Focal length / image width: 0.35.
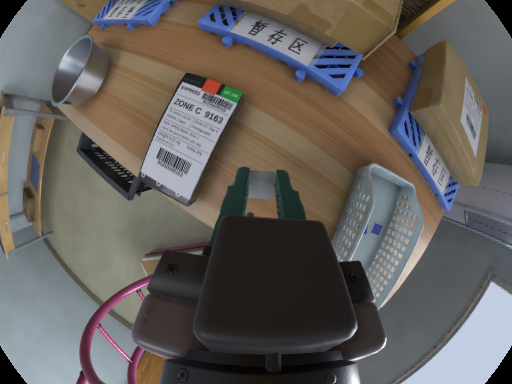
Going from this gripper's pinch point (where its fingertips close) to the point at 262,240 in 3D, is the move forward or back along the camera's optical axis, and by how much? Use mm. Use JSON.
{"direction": "back", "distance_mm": 125}

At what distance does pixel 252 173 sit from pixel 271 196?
0.028m

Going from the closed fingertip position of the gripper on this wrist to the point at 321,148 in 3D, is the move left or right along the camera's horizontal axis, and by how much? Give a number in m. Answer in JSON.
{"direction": "right", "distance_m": 0.103}

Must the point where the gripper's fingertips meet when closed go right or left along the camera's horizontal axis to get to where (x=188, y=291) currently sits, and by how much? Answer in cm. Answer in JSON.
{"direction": "left", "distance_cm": 2.8}

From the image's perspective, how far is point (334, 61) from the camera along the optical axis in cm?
22.7

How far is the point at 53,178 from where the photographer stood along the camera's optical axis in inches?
40.95

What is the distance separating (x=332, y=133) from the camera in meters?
0.275

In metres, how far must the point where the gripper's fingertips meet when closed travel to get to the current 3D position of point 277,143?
0.131

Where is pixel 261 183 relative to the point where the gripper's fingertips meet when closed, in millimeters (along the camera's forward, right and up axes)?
(4, -1, -7)

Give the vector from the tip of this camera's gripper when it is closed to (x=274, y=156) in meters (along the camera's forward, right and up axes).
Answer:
(0.115, 0.023, 0.042)

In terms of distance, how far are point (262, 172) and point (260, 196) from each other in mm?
23

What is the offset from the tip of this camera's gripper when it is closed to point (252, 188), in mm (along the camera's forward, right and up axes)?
(4, -9, -11)

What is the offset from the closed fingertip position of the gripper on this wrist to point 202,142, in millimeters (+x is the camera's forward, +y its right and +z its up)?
(70, -81, 55)

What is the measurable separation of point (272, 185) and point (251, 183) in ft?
0.066

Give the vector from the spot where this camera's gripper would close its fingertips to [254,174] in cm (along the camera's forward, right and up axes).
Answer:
(0.4, -0.7, 0.2)

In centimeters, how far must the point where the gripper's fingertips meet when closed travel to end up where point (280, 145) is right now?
13.1

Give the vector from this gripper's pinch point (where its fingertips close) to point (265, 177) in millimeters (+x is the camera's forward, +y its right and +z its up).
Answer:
(4, 3, -1)

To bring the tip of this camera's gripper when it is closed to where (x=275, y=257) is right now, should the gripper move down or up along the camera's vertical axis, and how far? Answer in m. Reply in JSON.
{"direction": "down", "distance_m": 0.029}

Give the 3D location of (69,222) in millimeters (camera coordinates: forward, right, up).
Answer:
(1113, -1912, -313)

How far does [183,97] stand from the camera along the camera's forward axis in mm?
227
